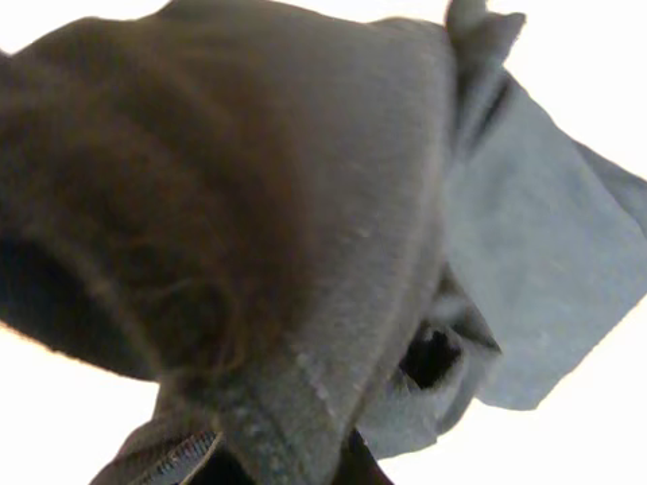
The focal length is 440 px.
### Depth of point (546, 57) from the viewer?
Roughly 26.3 centimetres.

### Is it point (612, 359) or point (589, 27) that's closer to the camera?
point (589, 27)

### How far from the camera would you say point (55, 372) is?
28.7 centimetres from the camera.

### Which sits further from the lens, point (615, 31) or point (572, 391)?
Point (572, 391), by depth.

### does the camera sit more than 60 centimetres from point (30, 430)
No

